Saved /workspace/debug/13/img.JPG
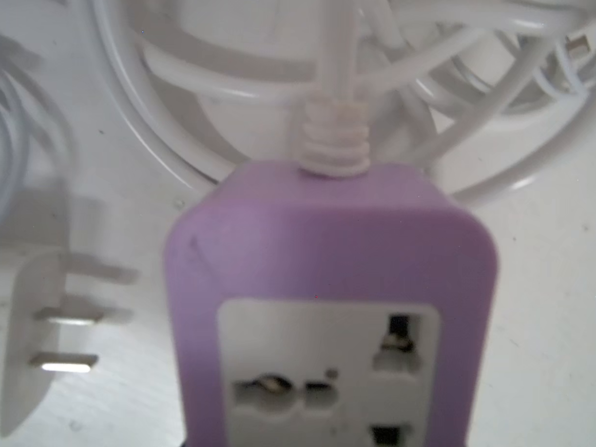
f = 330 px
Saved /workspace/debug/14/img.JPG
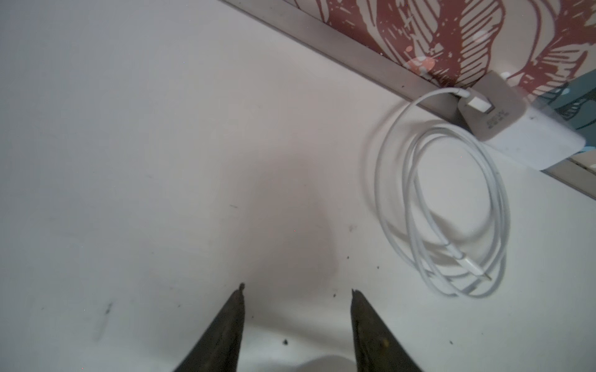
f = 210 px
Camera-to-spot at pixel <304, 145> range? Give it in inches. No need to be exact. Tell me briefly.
Roughly 4 inches from the viewpoint.
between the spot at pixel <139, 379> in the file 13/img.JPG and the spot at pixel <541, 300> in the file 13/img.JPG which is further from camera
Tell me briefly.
Looks like the spot at pixel <541, 300> in the file 13/img.JPG.
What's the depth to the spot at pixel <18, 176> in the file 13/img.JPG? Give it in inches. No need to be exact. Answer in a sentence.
The camera is 4 inches from the spot at pixel <18, 176> in the file 13/img.JPG.
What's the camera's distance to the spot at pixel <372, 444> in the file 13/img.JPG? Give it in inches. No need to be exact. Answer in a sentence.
I'd estimate 2 inches.
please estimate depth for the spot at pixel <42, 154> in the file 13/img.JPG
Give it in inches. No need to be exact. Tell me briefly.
4 inches from the camera.
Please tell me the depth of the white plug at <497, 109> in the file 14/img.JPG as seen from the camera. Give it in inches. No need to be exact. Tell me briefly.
Somewhere near 5 inches.
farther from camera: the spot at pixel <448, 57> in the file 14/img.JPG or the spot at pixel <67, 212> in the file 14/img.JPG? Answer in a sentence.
The spot at pixel <448, 57> in the file 14/img.JPG is the farther one.
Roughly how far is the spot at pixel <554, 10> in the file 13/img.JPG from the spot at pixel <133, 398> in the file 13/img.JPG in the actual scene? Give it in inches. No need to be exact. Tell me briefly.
Estimated: 7 inches.
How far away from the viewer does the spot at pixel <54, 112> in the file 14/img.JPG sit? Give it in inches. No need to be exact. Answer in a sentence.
I'd say 4 inches.
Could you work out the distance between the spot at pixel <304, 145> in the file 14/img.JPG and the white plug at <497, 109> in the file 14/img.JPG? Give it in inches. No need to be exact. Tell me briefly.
About 5 inches.
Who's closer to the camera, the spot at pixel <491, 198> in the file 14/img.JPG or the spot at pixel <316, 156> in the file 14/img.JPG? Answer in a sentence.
The closer one is the spot at pixel <316, 156> in the file 14/img.JPG.
